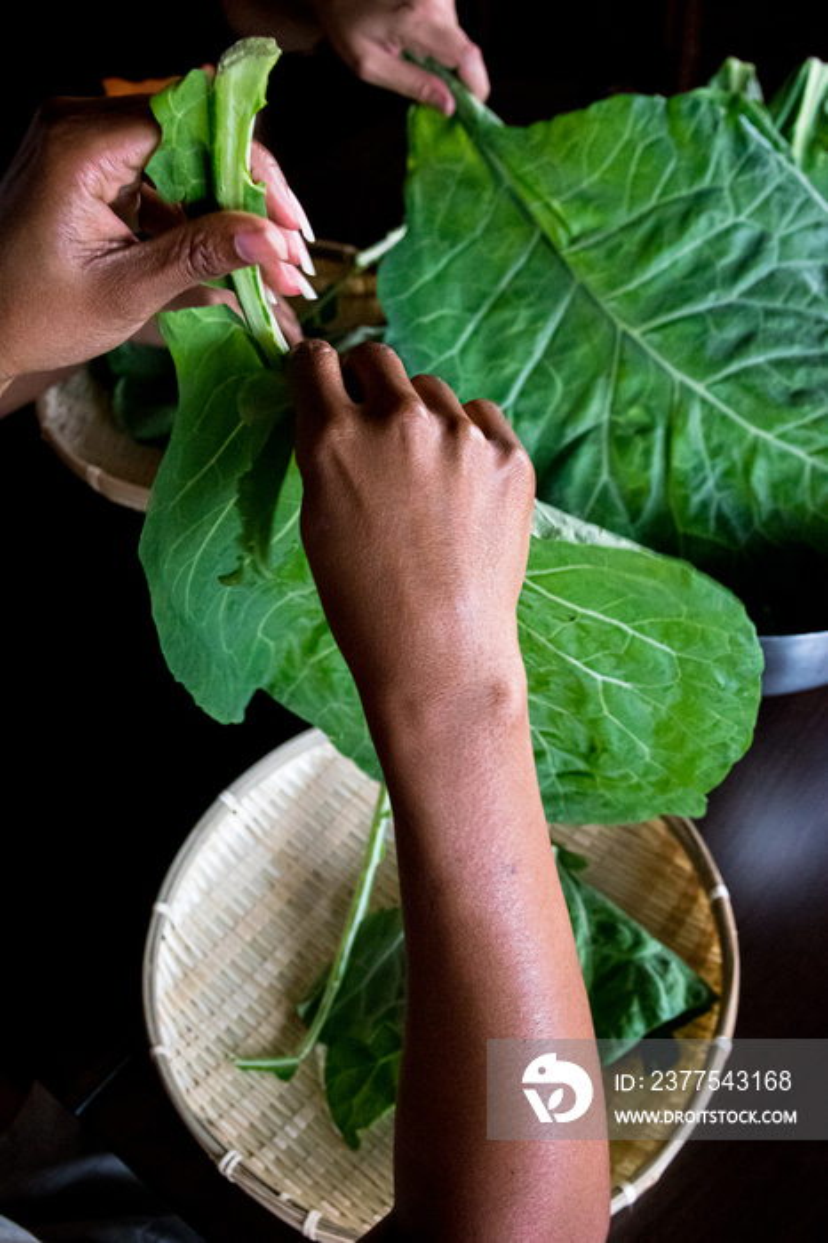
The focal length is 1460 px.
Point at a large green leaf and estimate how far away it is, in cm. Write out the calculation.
Pixel: (578, 601)
Opposite edges: (178, 409), (716, 782)
Apparent size = sqrt((716 - 178)^2 + (782 - 409)^2) = 655 px
Real size ≈ 25.2 cm
Distance = focal length * real size / apparent size = 1460 * 25.2 / 655 = 56.2 cm
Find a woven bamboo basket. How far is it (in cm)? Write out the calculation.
Pixel: (294, 927)
Opposite edges: (144, 1007), (731, 911)
Apparent size = sqrt((731 - 144)^2 + (1007 - 911)^2) = 595 px
Real size ≈ 26.3 cm
Distance = focal length * real size / apparent size = 1460 * 26.3 / 595 = 64.5 cm
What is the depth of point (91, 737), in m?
0.738
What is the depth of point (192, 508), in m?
0.536
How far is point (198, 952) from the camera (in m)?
0.637
